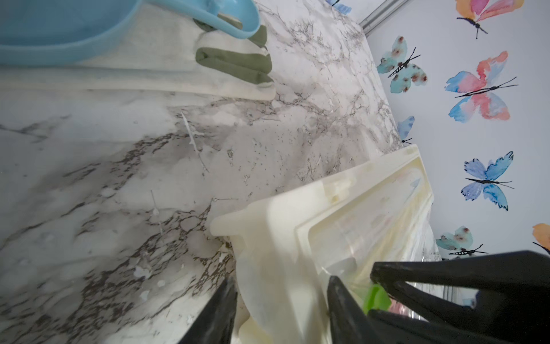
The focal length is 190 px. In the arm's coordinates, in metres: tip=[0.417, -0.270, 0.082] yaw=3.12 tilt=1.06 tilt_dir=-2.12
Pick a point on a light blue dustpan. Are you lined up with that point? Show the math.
Light blue dustpan: pixel (52, 32)
Going straight down, the gripper lands at: (277, 284)
Gap right in the image ≈ -0.113 m
Gap up in the image ≈ 0.114 m
Image right, in the arm's axes = (cos(yaw), sin(yaw)) = (cos(3.12), sin(3.12)) = (-1.000, 0.022)
Image up, in the arm's axes = (-sin(yaw), cos(yaw)) = (-0.022, -1.000)
Move = gap right × image right + gap up × image up = -0.113 × (-1.000, 0.022) + 0.114 × (-0.022, -1.000) = (0.110, -0.116) m
Goal = tip + move = (0.417, -0.270) + (0.110, -0.116) = (0.527, -0.386) m
Length of the move = √(0.110² + (-0.116)²) = 0.160 m
Lined up (within 0.02 m)? 0.160 ≥ 0.02, so no
